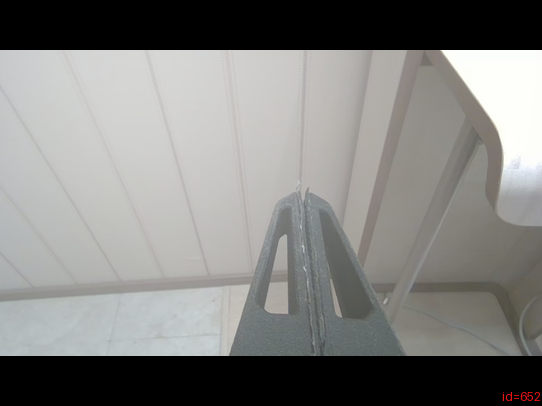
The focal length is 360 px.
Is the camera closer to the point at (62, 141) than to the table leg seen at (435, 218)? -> No.
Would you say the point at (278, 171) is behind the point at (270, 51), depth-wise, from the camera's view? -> Yes.
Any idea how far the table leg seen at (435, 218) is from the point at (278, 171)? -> 14.4 in.
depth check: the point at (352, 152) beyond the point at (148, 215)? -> No.
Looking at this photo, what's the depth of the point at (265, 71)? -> 23.4 in.
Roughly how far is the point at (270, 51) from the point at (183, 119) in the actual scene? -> 8.0 in.
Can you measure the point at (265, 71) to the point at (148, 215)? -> 17.9 in.
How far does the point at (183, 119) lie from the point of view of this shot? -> 26.0 in.
